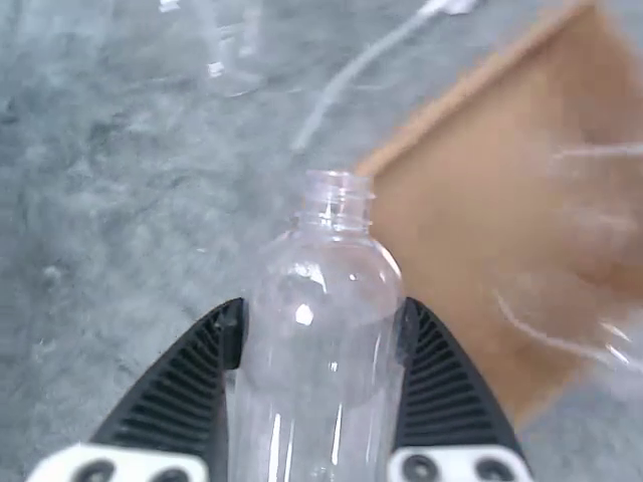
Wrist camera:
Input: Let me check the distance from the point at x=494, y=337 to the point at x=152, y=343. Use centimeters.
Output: 19.6 cm
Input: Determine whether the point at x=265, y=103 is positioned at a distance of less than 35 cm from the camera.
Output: yes
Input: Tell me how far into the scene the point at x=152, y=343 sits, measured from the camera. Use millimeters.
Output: 249 mm, roughly.
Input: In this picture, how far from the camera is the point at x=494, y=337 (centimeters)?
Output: Depth: 27.0 cm.
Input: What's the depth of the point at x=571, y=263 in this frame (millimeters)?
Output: The point at x=571, y=263 sits about 268 mm away.
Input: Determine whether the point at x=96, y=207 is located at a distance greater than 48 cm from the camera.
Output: no
